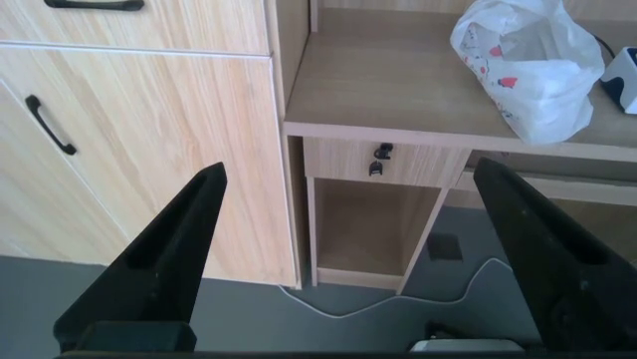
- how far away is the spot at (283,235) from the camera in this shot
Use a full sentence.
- Looking through the camera, the spot at (283,235) is about 74.4 centimetres away.
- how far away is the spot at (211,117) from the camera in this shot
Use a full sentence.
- Looking through the camera, the spot at (211,117) is about 50.4 centimetres away.
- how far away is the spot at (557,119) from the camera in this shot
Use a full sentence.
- Looking through the camera, the spot at (557,119) is about 45.2 centimetres away.
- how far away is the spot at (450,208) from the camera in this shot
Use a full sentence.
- Looking through the camera, the spot at (450,208) is about 118.0 centimetres away.
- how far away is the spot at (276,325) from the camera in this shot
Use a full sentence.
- Looking through the camera, the spot at (276,325) is about 93.7 centimetres away.
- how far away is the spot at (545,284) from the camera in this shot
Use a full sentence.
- Looking through the camera, the spot at (545,284) is about 8.8 centimetres away.
